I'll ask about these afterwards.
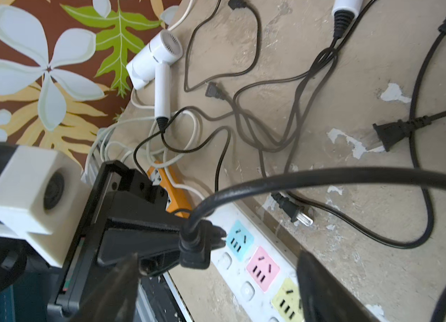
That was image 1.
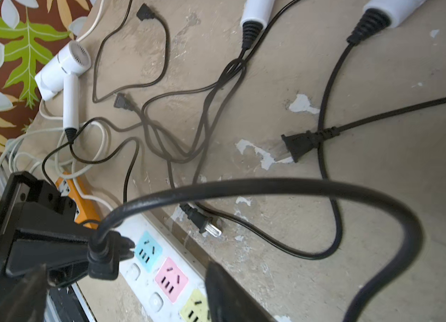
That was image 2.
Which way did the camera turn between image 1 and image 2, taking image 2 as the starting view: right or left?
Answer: left
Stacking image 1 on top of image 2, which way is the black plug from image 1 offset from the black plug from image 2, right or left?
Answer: right
